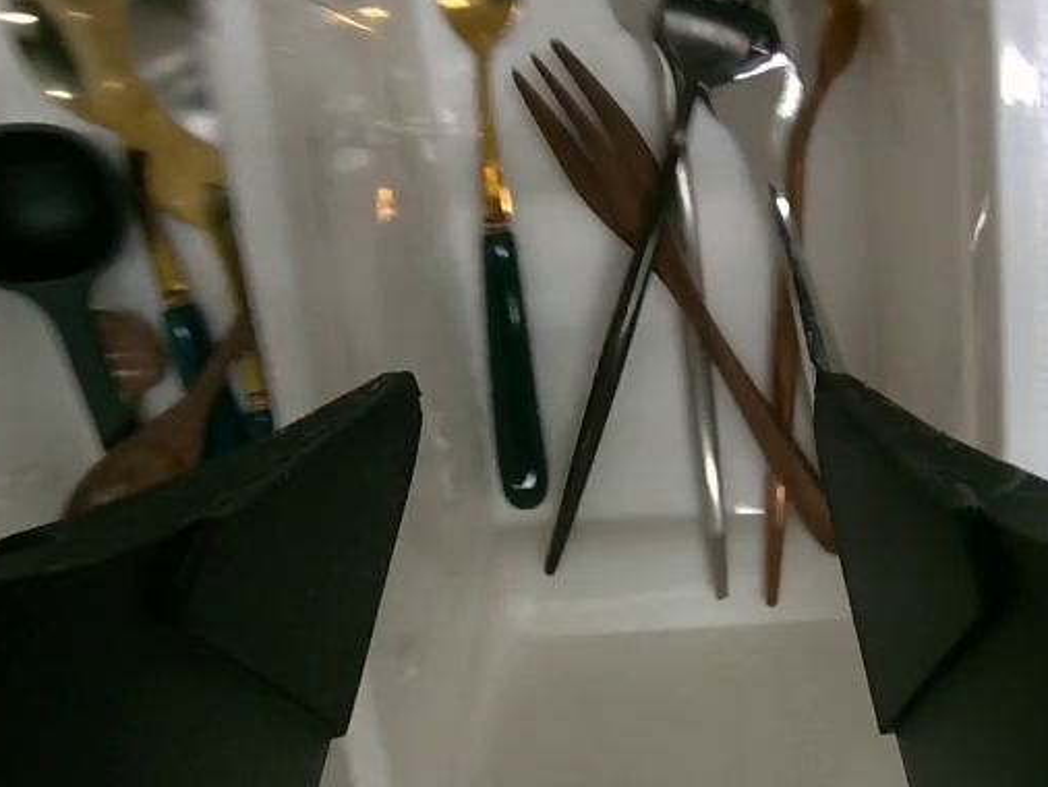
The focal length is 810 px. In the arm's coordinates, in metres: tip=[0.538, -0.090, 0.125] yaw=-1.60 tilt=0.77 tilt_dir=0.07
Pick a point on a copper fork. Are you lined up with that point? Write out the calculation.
Copper fork: at (839, 36)
Going straight down, the gripper lands at: (651, 316)
Offset right in the picture: about 0.052 m
Offset up in the picture: about 0.078 m
Picture right, in the arm's axes = (cos(yaw), sin(yaw)) = (cos(-1.60), sin(-1.60)) = (-0.029, -1.000)
Picture up, in the arm's axes = (-sin(yaw), cos(yaw)) = (1.000, -0.029)
Move = offset right * picture right + offset up * picture up = 0.052 * (-0.029, -1.000) + 0.078 * (1.000, -0.029) = (0.076, -0.054) m
New position = tip + move = (0.538, -0.090) + (0.076, -0.054) = (0.614, -0.144) m
Distance to move = sqrt(0.076^2 + (-0.054)^2) = 0.093 m
Lined up (within 0.02 m)? 0.093 >= 0.02, so no
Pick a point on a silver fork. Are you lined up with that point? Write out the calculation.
Silver fork: at (632, 5)
Going straight down, the gripper lands at: (651, 316)
Offset right in the picture: about -0.005 m
Offset up in the picture: about 0.088 m
Picture right, in the arm's axes = (cos(yaw), sin(yaw)) = (cos(-1.60), sin(-1.60)) = (-0.029, -1.000)
Picture up, in the arm's axes = (-sin(yaw), cos(yaw)) = (1.000, -0.029)
Move = offset right * picture right + offset up * picture up = -0.005 * (-0.029, -1.000) + 0.088 * (1.000, -0.029) = (0.088, 0.002) m
New position = tip + move = (0.538, -0.090) + (0.088, 0.002) = (0.626, -0.088) m
Distance to move = sqrt(0.088^2 + 0.002^2) = 0.088 m
Lined up (within 0.02 m)? 0.088 >= 0.02, so no
